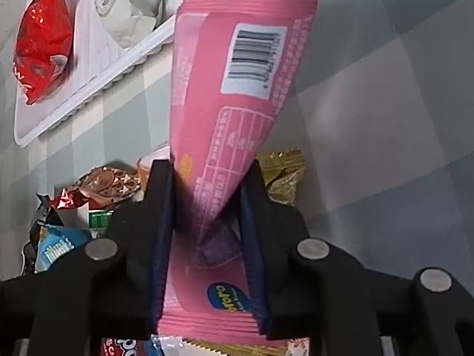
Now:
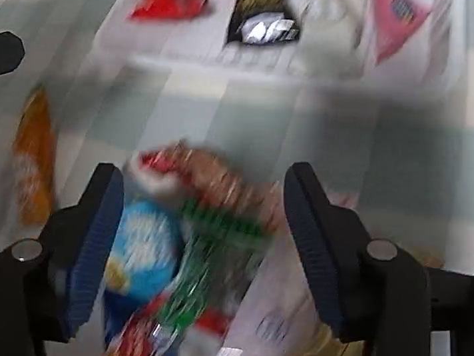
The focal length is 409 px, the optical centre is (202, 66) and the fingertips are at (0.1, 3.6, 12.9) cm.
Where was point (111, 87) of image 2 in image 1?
[47, 160]
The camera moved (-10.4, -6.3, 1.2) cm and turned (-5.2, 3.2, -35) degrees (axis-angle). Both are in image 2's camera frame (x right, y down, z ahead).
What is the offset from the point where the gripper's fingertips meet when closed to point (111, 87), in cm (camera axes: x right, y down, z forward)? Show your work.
Same point in image 1: (47, 160)
Lens distortion: too large to triangulate
Estimated depth: about 34.1 cm
Right of the camera = (x - centre x) * depth / focal length = (111 - 202) * 34.1 / 409 = -7.6 cm
Down from the camera = (y - centre y) * depth / focal length = (87 - 66) * 34.1 / 409 = 1.8 cm
From the fingertips = (right, down, depth) - fingertips = (-7.6, 1.8, 34.1) - (0.1, 3.6, 12.9) = (-7.7, -1.8, 21.2) cm
Would closing now pinch that exact spot? no
